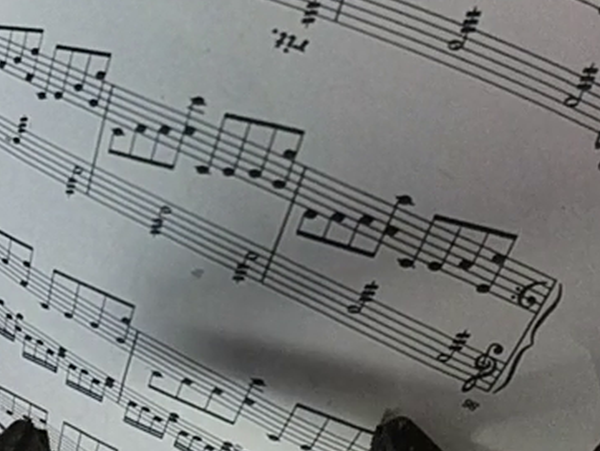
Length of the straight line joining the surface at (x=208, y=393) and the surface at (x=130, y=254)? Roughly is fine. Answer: About 33 millimetres.
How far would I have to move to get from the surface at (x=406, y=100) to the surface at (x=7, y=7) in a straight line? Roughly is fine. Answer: About 82 millimetres.
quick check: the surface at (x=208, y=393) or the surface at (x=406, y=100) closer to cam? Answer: The surface at (x=406, y=100).
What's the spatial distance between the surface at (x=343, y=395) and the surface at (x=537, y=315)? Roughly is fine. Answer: About 38 millimetres.
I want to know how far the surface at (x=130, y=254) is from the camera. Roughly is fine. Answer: About 108 millimetres.
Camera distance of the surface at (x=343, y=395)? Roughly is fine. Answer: About 103 millimetres.
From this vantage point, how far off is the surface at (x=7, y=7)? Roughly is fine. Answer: About 100 millimetres.
